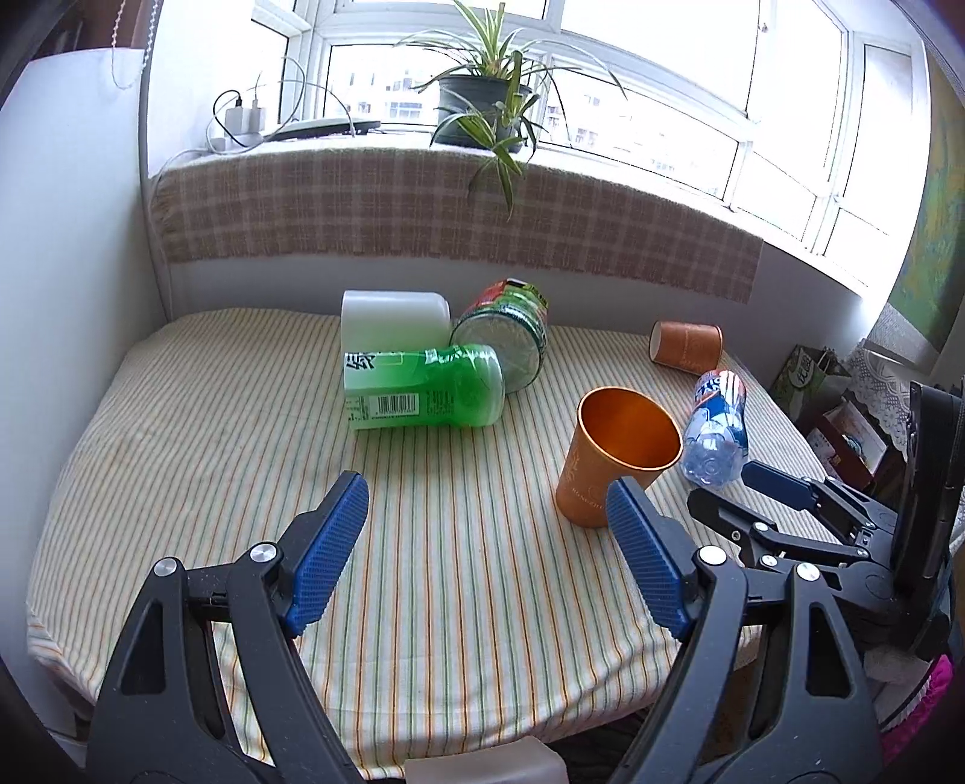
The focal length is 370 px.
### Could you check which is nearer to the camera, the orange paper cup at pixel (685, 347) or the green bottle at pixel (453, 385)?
The green bottle, by the look of it.

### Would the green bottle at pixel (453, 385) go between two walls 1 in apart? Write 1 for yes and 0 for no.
0

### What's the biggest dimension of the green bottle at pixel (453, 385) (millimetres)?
Estimated 113 mm.

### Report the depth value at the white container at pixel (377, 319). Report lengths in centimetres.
Estimated at 30.0 cm.

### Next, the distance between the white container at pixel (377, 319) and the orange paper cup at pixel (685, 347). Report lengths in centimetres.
I'd say 34.6 cm.

